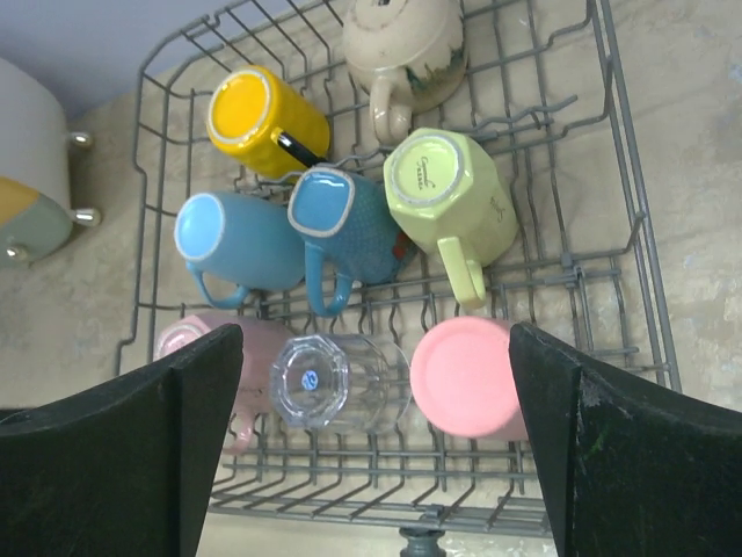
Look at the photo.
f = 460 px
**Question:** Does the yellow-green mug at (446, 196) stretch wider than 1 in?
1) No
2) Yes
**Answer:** 2)

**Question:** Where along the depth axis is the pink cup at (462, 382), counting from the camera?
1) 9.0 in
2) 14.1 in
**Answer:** 1)

